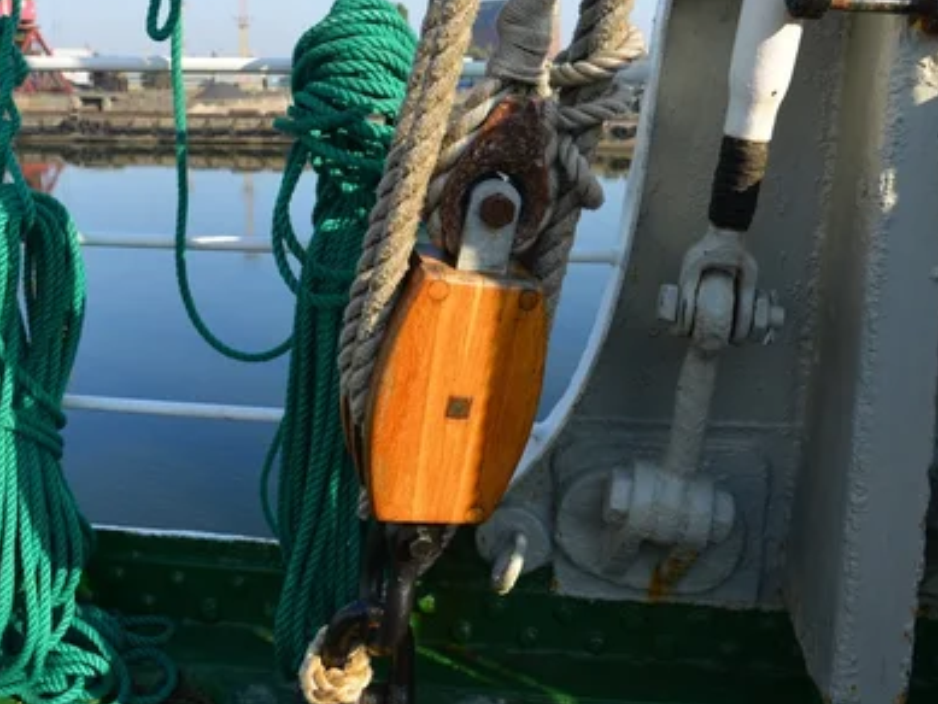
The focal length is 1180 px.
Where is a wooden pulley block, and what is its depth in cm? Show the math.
Pixel: (454, 394)
Edge pixels: (418, 521), (485, 271)
Size in the image = sqrt((485 - 418)^2 + (521 - 271)^2) = 259 px
Physical size: about 28.3 cm
Depth = focal length * physical size / size in the image = 1180 * 28.3 / 259 = 128.9 cm
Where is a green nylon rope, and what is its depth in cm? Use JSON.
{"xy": [13, 437], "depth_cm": 185.4}
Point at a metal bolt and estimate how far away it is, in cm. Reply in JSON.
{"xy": [917, 6], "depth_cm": 152.4}
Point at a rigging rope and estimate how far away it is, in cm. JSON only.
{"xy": [348, 194], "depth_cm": 165.7}
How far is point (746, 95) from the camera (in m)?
1.493
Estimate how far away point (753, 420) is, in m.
1.916
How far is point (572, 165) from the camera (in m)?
1.294
